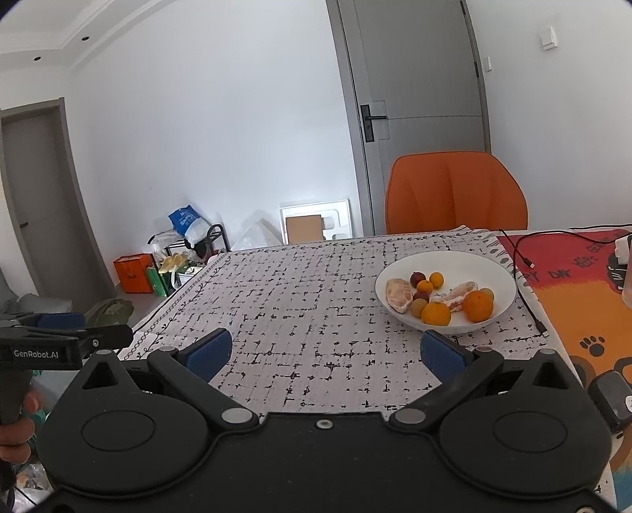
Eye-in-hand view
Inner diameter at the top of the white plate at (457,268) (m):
0.19 m
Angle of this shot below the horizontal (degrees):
23 degrees
